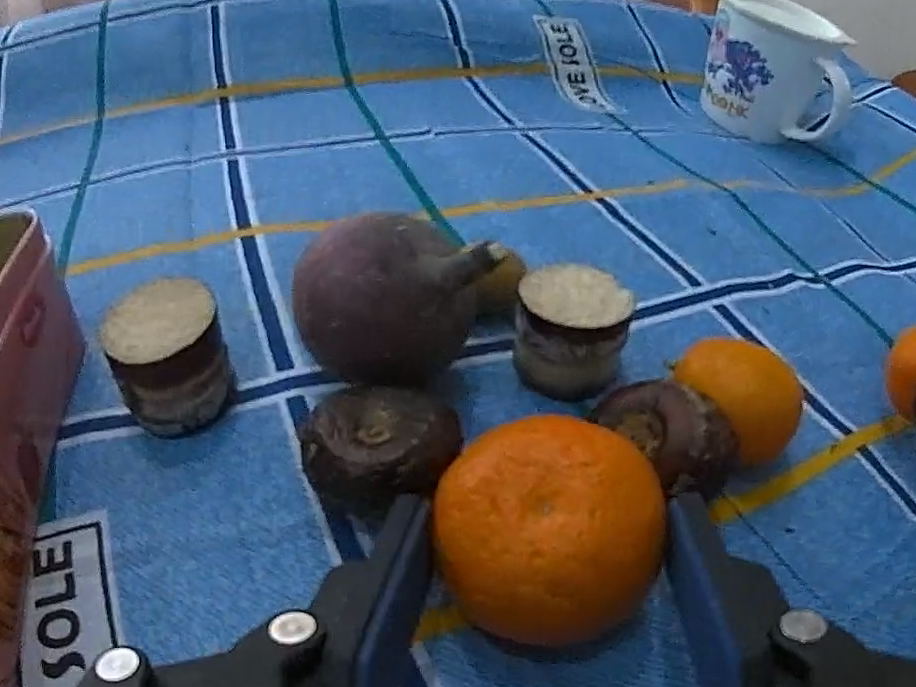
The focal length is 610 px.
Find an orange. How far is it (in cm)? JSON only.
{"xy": [552, 509], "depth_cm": 10.6}
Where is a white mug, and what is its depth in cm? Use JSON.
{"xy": [774, 53], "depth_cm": 35.0}
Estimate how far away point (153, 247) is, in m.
0.194
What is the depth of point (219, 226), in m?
0.209
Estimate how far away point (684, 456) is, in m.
0.136
